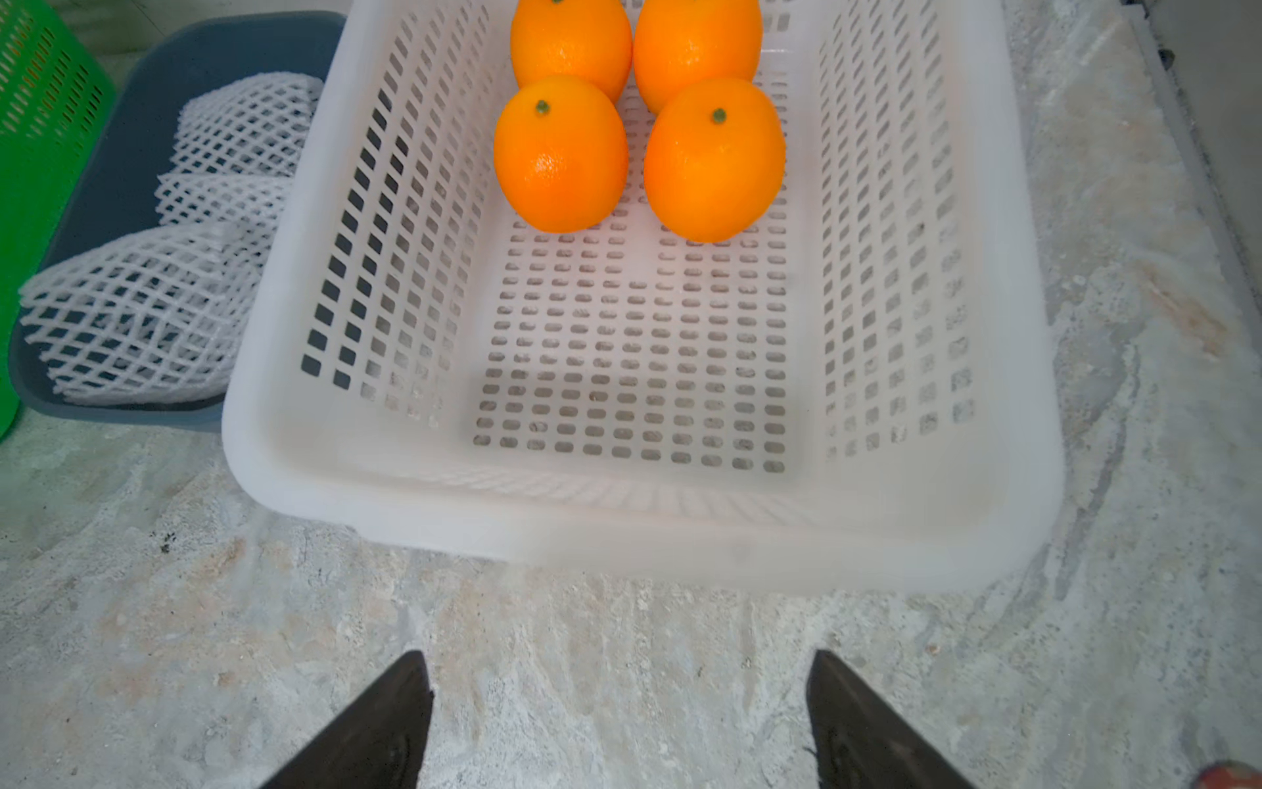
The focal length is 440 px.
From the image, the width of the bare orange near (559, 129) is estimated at 7.3 centimeters.
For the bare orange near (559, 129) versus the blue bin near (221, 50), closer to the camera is the bare orange.
